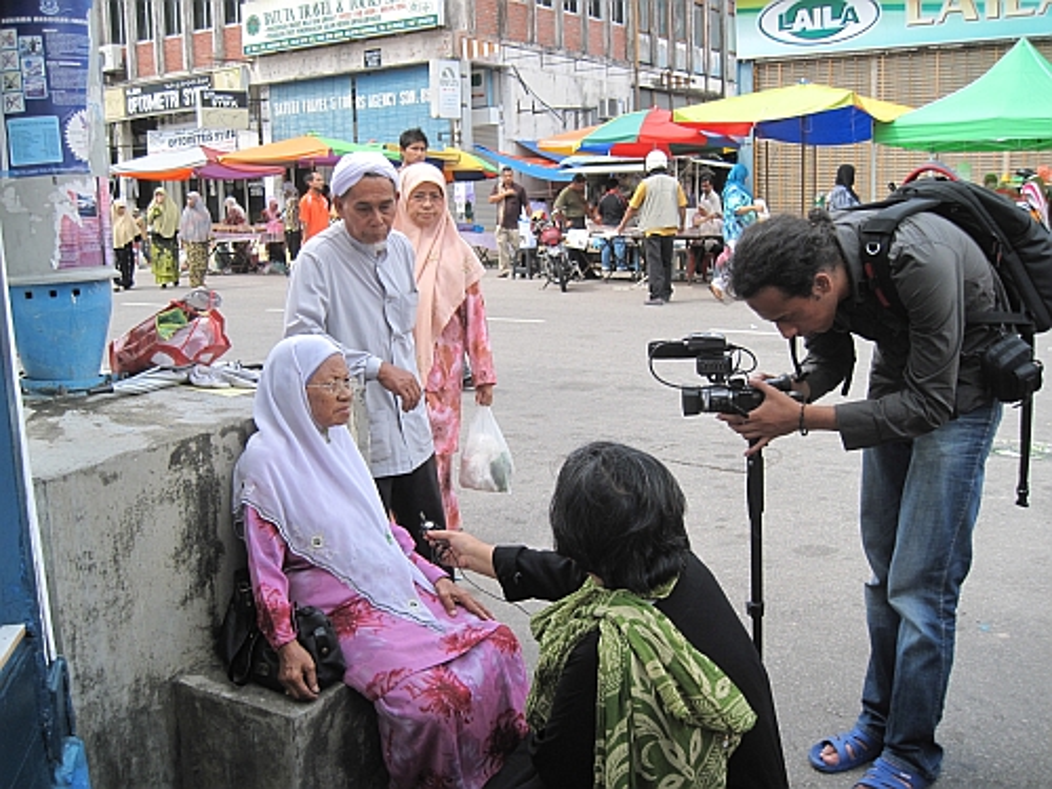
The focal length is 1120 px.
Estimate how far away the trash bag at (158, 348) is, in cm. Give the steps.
Opposite edges: (109, 346), (226, 330)
Real size: about 36.2 cm
Size in the image = sqrt((226 - 109)^2 + (346 - 330)^2) = 118 px
Depth = focal length * real size / size in the image = 1120 * 36.2 / 118 = 343.6 cm
